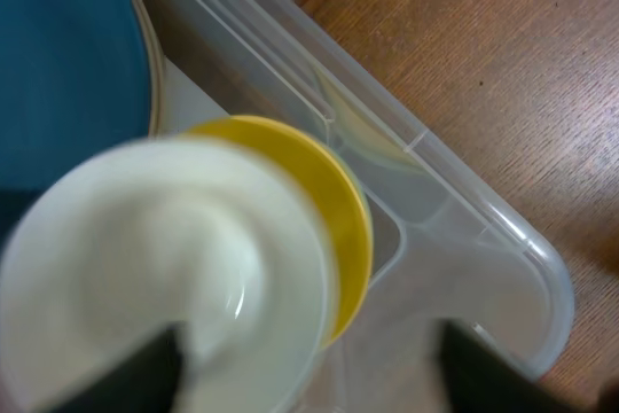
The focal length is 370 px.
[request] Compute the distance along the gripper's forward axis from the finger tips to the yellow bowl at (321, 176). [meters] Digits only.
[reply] 0.086
